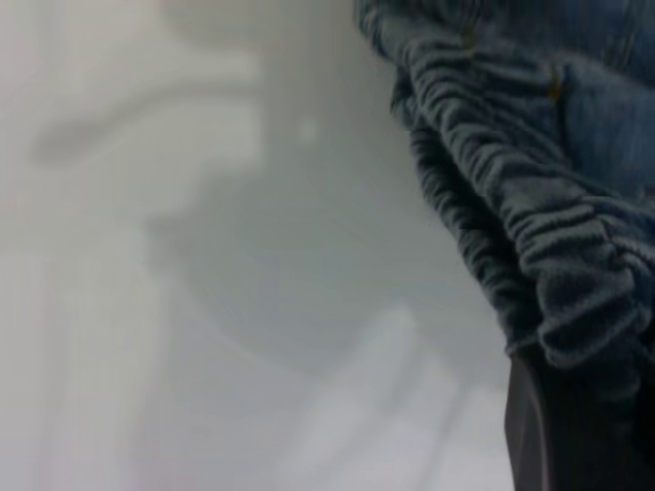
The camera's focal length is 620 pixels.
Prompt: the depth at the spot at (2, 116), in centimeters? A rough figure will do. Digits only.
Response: 28

